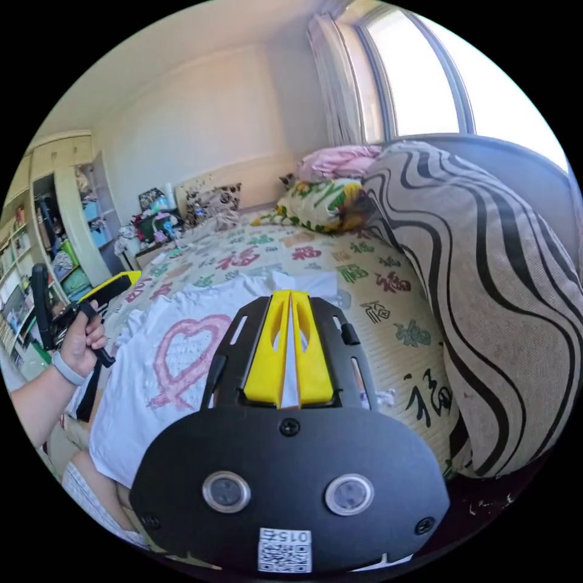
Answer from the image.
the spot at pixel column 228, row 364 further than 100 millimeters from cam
No.
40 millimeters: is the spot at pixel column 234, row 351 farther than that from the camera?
Yes.
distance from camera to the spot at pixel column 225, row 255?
About 792 millimeters.
